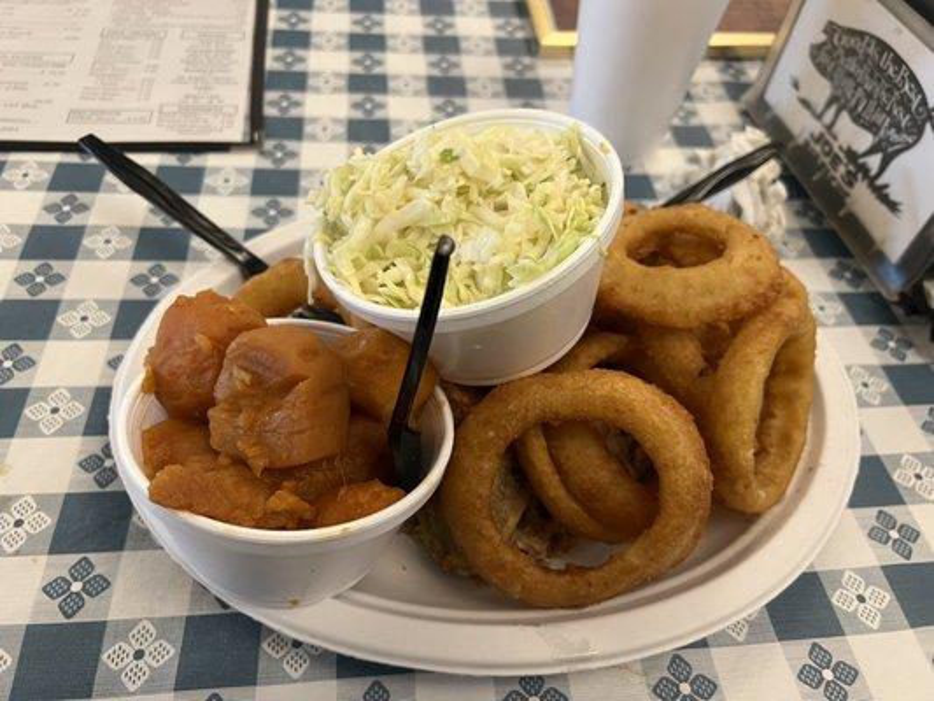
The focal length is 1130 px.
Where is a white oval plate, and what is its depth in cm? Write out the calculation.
Pixel: (556, 638)
Edges: (177, 559), (819, 549)
Size in pixels = √((819 - 177)² + (559 - 549)²) = 642 px
True size ≈ 22.8 cm
Distance = focal length × true size / size in pixels = 1130 × 22.8 / 642 = 40.1 cm
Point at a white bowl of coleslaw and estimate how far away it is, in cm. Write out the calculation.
Pixel: (510, 309)
Edges: (402, 337), (622, 176)
Size in pixels = √((622 - 402)² + (337 - 176)²) = 273 px
True size ≈ 9.7 cm
Distance = focal length × true size / size in pixels = 1130 × 9.7 / 273 = 40.2 cm
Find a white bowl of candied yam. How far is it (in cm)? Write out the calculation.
Pixel: (272, 446)
Edges: (135, 379), (405, 519)
Size in pixels = √((405 - 135)² + (519 - 379)²) = 304 px
True size ≈ 9.9 cm
Distance = focal length × true size / size in pixels = 1130 × 9.9 / 304 = 36.8 cm
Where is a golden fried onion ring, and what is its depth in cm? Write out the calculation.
Pixel: (575, 405)
Edges: (442, 503), (705, 465)
Size in pixels = √((705 - 442)² + (503 - 465)²) = 266 px
True size ≈ 9.6 cm
Distance = focal length × true size / size in pixels = 1130 × 9.6 / 266 = 40.8 cm
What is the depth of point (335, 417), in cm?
37.1
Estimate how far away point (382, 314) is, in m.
0.381
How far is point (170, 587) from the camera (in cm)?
41.6
